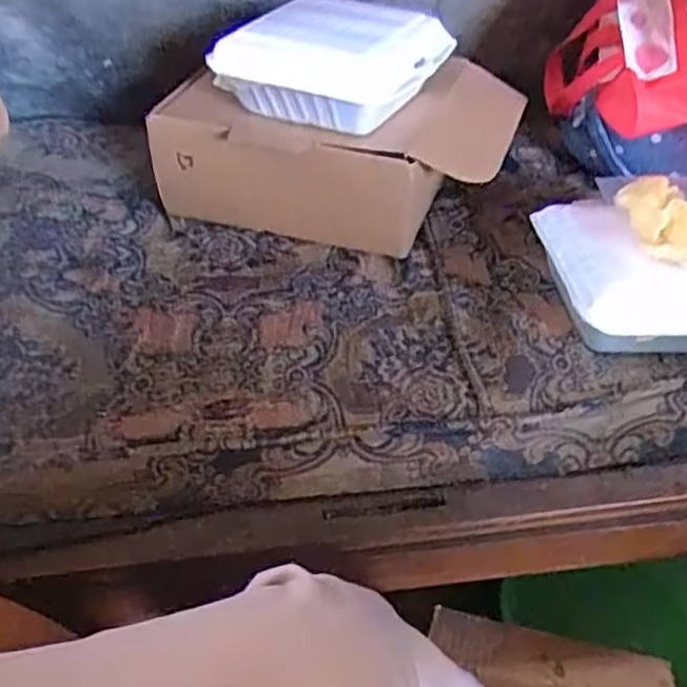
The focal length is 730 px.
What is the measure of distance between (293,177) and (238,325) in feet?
0.59

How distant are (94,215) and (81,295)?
0.379 ft

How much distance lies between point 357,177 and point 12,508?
404mm

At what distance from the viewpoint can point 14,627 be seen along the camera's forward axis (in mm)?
389

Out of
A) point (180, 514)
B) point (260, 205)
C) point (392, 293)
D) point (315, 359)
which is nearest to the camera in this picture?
point (180, 514)

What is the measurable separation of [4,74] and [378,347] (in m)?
0.59

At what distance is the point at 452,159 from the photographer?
2.221 feet

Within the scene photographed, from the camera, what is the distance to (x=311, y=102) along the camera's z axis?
0.65 meters

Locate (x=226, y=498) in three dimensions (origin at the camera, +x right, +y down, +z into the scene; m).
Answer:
(-0.089, 0.119, 0.553)

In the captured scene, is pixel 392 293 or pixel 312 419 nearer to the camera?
pixel 312 419

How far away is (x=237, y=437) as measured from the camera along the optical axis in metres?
0.55

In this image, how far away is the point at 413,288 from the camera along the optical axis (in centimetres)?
69.0

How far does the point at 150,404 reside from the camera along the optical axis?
57.1 centimetres

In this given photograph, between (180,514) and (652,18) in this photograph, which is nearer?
(180,514)

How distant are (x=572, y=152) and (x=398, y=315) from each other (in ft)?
1.18

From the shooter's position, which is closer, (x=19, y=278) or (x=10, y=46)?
(x=19, y=278)

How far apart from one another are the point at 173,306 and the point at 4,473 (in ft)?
0.63

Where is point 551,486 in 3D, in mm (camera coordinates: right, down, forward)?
(170, 116, 580)

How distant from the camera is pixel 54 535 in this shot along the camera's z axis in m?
0.53

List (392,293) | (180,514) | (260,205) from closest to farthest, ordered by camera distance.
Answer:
(180,514)
(392,293)
(260,205)

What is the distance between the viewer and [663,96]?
68.8 cm

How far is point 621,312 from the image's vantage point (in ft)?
1.84

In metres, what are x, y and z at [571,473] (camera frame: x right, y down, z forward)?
(0.186, 0.106, 0.581)
